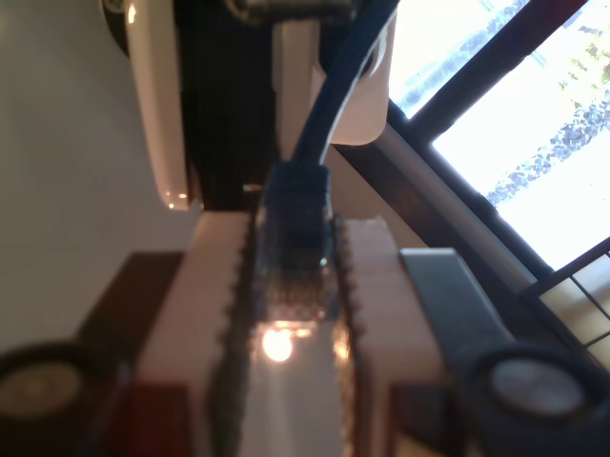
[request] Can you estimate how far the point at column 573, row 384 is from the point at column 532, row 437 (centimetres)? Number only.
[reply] 1.1
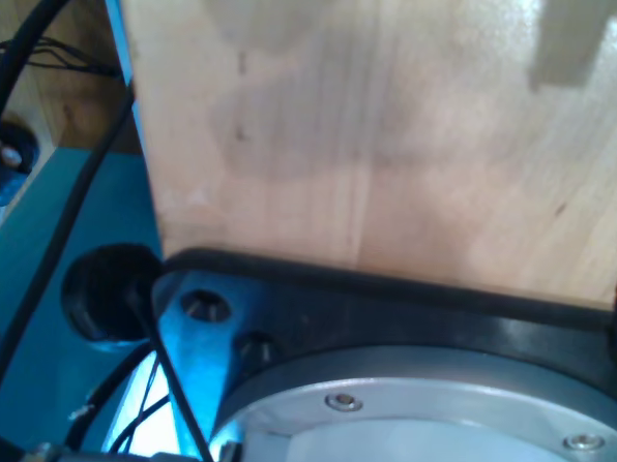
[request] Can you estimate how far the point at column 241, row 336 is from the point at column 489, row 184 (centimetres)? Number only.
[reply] 6.8
